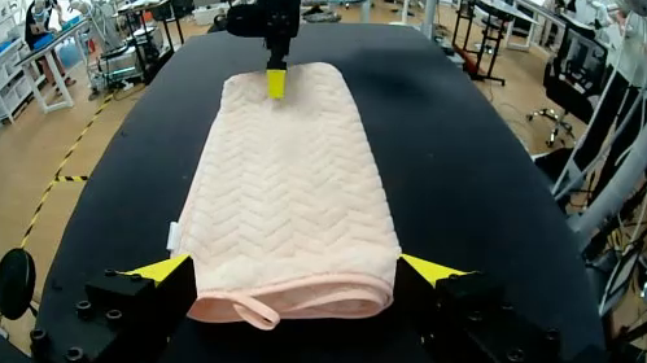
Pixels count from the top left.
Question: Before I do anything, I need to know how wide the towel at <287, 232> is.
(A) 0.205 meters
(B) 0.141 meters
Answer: (A)

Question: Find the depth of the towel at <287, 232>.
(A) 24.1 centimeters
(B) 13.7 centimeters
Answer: (A)

